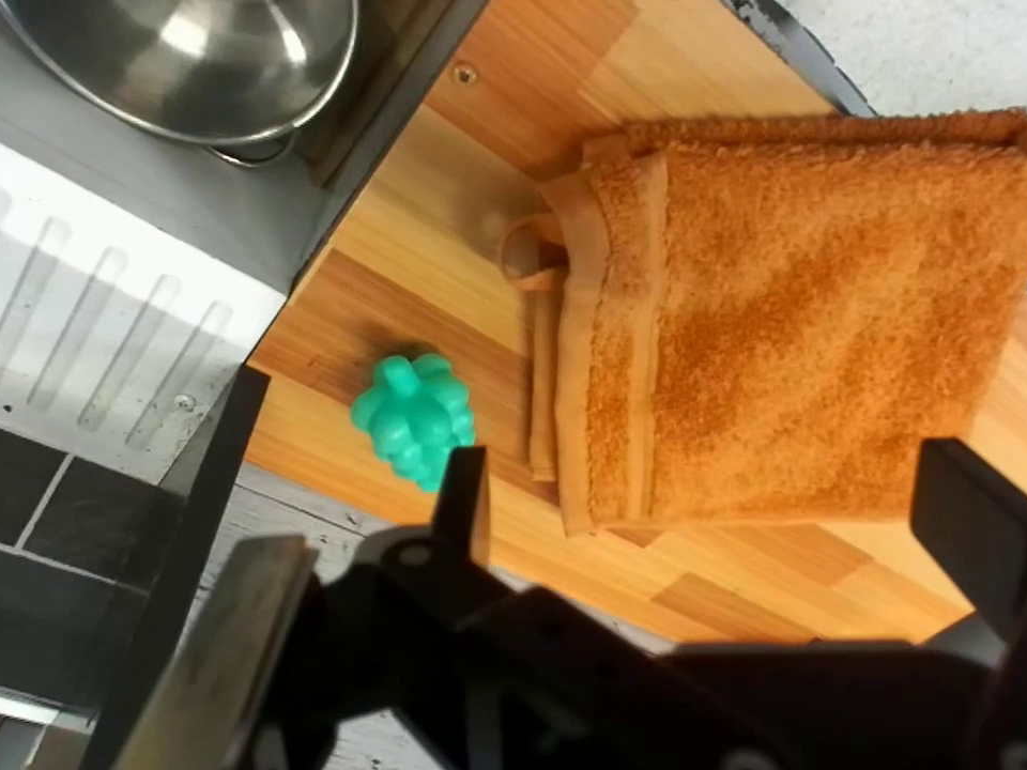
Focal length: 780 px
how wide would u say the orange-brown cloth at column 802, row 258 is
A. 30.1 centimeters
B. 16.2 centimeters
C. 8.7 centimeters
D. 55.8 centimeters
B
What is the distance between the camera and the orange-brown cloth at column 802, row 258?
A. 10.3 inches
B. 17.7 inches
A
